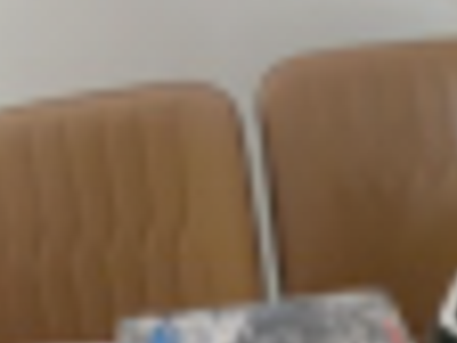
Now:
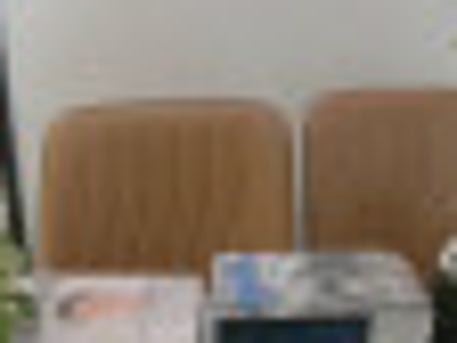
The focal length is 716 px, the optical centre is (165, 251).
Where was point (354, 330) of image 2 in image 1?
out of view
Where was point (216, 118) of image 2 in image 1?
[145, 109]
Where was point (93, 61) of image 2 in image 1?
[20, 50]
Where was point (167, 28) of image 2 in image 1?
[98, 2]
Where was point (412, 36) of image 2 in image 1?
out of view
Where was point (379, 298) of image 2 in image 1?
out of view
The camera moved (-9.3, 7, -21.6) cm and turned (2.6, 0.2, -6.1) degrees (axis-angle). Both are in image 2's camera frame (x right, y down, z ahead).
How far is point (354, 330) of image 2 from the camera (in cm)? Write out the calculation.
Match in image 1: out of view, so can't triangulate
Depth ≈ 63.6 cm
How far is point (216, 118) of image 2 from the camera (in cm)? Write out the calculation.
Match in image 1: (145, 109)
Lens distortion: small
With the camera's turn undone = (145, 109) rotated by (-2.6, -0.2, 6.1) degrees = (156, 141)
Shift in x = 156 - 216 = -60 px
Pixels from centre = 156 - 165 = -9 px
Depth = (focal length · move right - pixels from centre · move ahead) / shift = (716 · (-9.3) - (-9) · (-21.6)) / (-60) = (-6658.8 - 194.4) / (-60) = -6853.2 / (-60) = 114.2 cm
